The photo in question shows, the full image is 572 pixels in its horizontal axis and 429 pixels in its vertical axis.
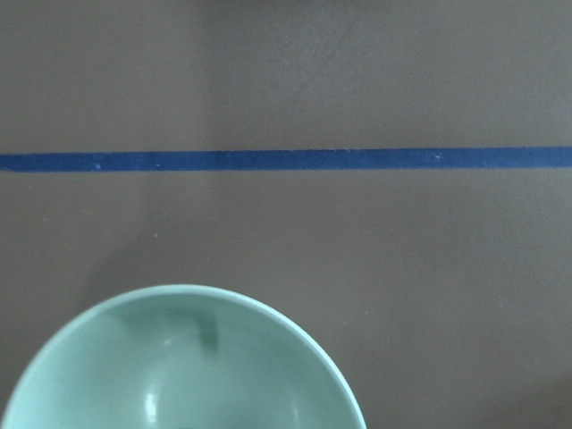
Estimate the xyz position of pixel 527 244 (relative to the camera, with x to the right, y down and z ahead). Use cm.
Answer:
(11.3, 1.5, 19.4)

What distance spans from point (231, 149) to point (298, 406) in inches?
4.85

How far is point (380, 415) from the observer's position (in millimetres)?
194

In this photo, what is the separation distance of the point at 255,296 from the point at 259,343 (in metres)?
0.024

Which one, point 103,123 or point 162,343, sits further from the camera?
point 103,123

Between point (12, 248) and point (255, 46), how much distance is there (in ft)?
0.521

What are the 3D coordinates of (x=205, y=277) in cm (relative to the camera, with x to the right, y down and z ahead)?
(-4.0, 3.1, 20.2)

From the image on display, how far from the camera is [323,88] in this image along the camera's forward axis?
7.97 inches

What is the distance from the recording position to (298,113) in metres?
0.203

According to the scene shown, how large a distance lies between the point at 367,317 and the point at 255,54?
14.0 centimetres

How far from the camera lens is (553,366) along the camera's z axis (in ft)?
0.625

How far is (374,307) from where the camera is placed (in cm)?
19.7

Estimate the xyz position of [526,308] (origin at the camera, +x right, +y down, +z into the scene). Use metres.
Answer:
(0.112, 0.045, 0.192)

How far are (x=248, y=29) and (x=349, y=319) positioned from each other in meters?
0.151

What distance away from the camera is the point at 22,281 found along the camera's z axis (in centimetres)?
20.7

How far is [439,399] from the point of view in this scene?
19.3 cm

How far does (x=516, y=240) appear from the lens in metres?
0.194

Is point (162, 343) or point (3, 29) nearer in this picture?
point (162, 343)

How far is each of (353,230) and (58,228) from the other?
0.147 m

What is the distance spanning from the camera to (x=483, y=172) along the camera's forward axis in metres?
0.196
